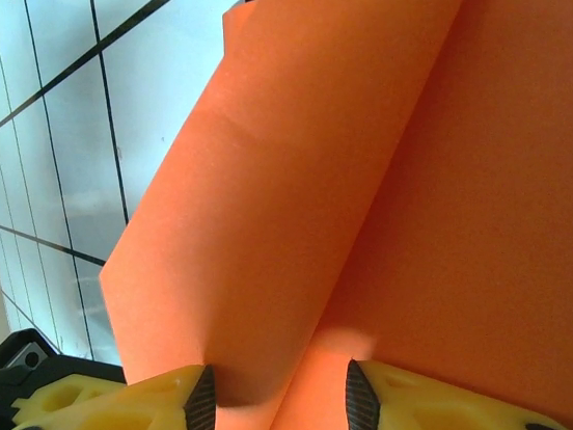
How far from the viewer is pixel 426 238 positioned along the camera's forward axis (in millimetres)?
78

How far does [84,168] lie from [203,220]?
152mm

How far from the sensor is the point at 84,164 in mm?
211

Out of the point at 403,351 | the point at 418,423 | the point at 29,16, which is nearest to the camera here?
the point at 418,423

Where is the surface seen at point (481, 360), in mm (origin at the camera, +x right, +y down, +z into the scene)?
(35, 26, 74)

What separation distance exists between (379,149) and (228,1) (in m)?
0.06

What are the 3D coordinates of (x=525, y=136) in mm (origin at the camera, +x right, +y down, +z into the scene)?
(36, -12, 64)

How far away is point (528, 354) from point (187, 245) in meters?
0.07

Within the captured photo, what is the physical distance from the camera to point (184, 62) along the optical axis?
128 millimetres

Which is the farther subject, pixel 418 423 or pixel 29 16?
pixel 29 16

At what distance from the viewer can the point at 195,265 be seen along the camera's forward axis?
9.3 cm

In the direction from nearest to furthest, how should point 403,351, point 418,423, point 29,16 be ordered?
point 418,423 < point 403,351 < point 29,16

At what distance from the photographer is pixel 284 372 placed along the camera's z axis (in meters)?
0.09

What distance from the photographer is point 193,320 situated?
94mm

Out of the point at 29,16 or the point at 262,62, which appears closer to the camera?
the point at 262,62

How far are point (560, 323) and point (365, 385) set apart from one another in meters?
0.04

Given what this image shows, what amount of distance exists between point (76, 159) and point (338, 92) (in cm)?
18.9

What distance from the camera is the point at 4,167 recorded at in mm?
378

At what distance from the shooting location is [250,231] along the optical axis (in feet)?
0.28

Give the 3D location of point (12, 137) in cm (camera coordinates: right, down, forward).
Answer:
(-22.3, -6.3, 32.7)

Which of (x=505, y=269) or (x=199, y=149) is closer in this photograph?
(x=505, y=269)

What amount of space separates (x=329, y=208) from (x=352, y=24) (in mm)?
34

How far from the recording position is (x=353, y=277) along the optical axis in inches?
3.61
